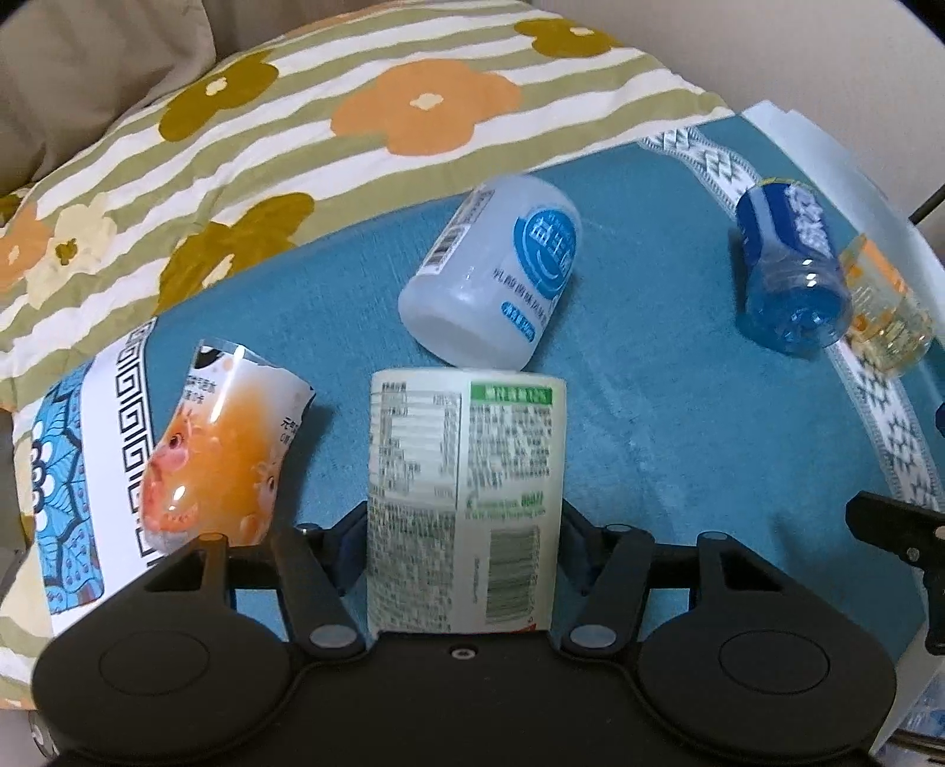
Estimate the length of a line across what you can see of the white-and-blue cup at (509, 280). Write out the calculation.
Real size ~ 5.4 cm
Edge pixels: (440, 233), (554, 311)
Size in the image = sqrt((554 - 440)**2 + (311 - 233)**2) = 138 px
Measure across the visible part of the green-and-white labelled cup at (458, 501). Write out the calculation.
Real size ~ 5.3 cm
Edge pixels: (368, 500), (561, 504)
Size in the image = sqrt((561 - 368)**2 + (504 - 500)**2) = 193 px
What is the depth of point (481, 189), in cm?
17.1
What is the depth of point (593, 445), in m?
0.19
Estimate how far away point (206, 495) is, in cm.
13.3
